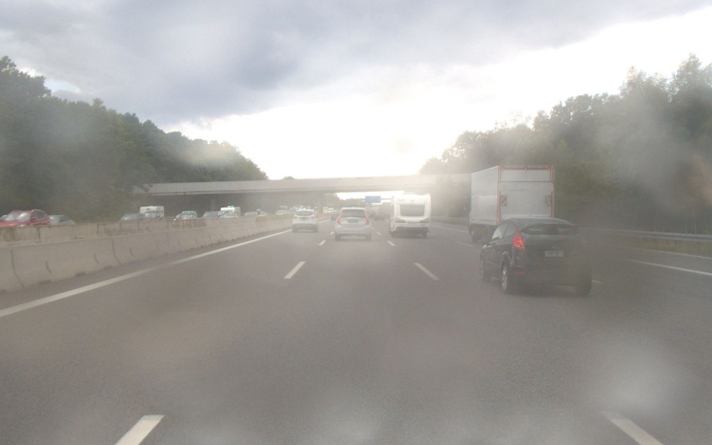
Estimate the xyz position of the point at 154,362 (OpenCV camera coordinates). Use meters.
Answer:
(-2.10, 1.39, 7.85)

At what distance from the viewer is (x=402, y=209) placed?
4443 centimetres

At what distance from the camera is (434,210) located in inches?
1750

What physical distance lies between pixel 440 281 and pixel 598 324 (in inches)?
275

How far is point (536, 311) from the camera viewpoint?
1270 centimetres

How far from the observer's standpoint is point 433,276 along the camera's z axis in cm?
1899

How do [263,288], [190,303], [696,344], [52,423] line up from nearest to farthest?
1. [52,423]
2. [696,344]
3. [190,303]
4. [263,288]

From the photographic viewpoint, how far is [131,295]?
1393 centimetres

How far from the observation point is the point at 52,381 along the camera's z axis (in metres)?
6.92

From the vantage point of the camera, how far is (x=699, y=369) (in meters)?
7.63

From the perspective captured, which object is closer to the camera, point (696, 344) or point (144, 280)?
point (696, 344)

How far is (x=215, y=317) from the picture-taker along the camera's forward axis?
11378 millimetres

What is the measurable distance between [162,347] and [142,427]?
3335 millimetres

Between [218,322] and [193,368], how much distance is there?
3.22 m

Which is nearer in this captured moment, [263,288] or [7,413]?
[7,413]

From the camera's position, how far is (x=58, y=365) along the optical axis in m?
7.69

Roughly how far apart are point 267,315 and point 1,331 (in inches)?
146

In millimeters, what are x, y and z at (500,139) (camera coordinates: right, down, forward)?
(6194, -3406, 31875)

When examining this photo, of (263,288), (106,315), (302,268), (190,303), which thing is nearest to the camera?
(106,315)

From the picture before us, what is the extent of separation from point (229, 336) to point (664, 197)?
106 feet

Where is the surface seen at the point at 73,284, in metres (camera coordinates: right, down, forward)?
(-5.99, 1.25, 16.01)

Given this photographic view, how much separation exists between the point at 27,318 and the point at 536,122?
2478 centimetres
